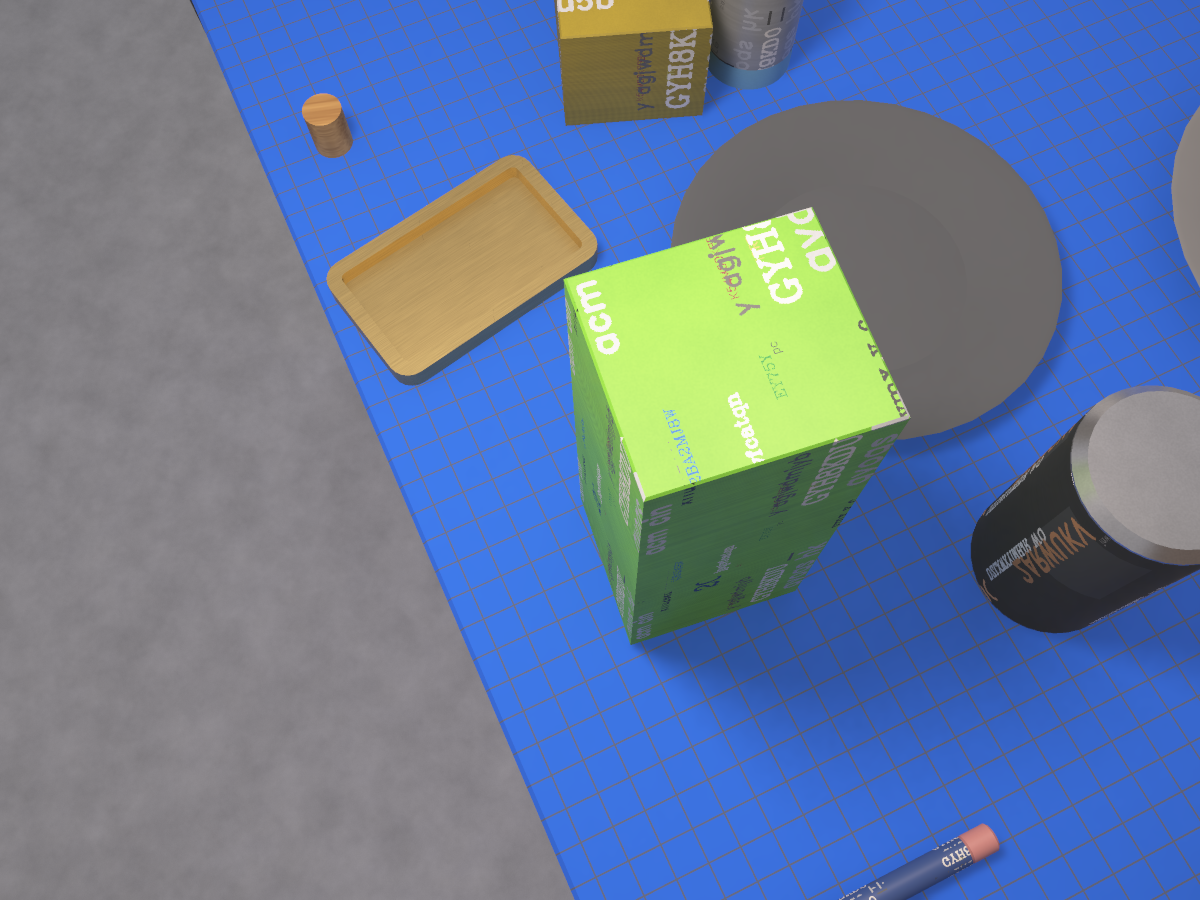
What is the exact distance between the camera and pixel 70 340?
1.537 meters

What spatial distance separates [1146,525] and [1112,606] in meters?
0.069

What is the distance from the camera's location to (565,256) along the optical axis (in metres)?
0.542

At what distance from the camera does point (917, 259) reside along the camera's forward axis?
539 mm

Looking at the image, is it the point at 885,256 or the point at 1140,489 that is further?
the point at 885,256

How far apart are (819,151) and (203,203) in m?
1.290

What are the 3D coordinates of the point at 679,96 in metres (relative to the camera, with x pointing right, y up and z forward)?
(0.041, 0.181, 0.559)

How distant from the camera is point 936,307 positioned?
0.529 meters

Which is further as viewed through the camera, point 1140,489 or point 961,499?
point 961,499

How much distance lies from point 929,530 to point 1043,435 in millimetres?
74

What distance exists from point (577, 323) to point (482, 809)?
110.6 cm

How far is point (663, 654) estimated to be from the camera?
1.556ft

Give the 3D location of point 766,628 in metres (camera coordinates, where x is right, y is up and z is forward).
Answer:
(0.073, -0.078, 0.478)

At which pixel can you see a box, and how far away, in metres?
(722, 417), 0.297 metres

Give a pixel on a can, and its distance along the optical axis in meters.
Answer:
(1097, 515), 0.371 meters

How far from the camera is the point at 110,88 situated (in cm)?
169.3

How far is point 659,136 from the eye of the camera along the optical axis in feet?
1.874

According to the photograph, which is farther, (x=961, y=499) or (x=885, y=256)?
(x=885, y=256)

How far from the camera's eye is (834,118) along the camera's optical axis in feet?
1.819
